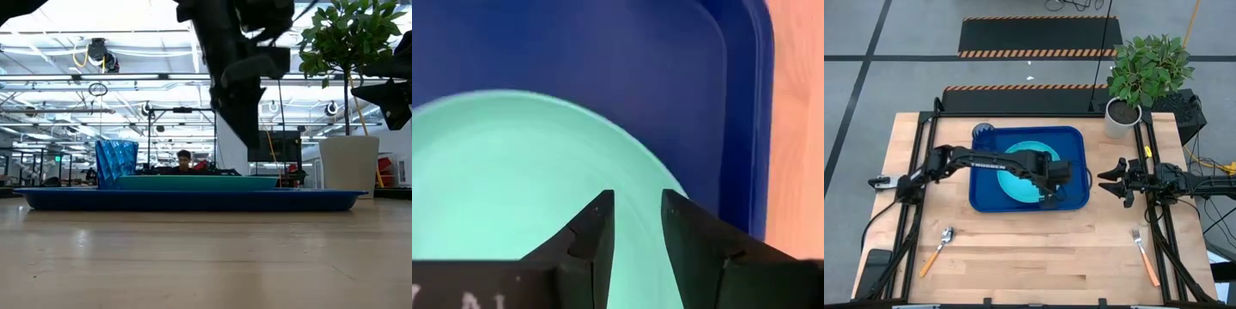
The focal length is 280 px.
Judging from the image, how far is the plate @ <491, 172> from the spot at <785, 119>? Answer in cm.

18.9

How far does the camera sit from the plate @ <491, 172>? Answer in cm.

18.5

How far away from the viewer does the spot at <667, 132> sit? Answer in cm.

17.0

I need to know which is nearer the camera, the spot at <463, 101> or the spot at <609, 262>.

spot at <609, 262>

